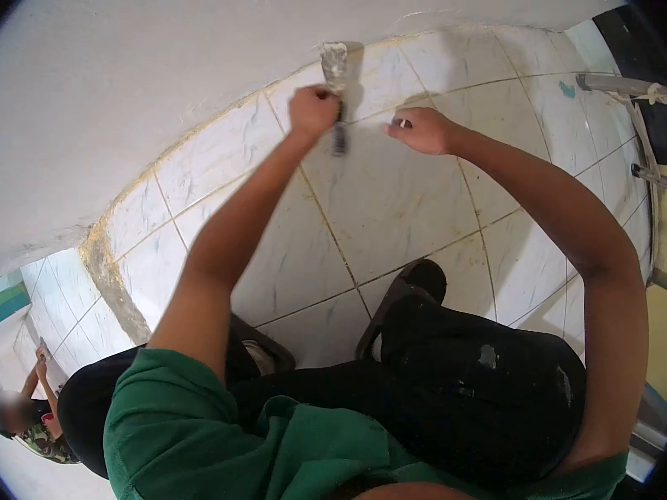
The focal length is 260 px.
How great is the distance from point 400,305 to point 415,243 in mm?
127

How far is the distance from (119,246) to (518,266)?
994 mm

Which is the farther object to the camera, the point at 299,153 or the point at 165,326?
the point at 299,153

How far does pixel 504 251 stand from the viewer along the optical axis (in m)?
0.502

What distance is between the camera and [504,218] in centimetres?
48.7

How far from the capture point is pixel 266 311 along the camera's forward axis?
524 mm

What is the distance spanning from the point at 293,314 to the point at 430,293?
289mm

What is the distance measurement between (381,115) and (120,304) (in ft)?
2.643

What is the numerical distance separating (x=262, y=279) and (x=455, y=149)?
418 millimetres

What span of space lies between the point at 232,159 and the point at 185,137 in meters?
0.122

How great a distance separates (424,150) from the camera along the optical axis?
0.300 meters

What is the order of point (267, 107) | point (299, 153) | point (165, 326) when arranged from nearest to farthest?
1. point (165, 326)
2. point (299, 153)
3. point (267, 107)

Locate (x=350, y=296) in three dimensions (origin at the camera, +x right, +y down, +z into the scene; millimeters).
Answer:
(36, 96, 518)

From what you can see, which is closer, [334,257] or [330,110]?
[330,110]

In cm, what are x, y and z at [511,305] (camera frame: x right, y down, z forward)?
(46.1, 14.1, 53.4)

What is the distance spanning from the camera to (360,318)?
523 millimetres

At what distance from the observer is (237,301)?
1.697 feet

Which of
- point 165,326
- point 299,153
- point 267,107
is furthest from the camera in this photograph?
point 267,107

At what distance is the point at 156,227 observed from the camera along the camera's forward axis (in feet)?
1.545

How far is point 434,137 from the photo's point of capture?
294 mm

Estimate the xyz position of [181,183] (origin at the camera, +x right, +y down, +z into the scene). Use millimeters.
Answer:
(-314, -140, 452)

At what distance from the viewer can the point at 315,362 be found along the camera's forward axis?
0.541 meters
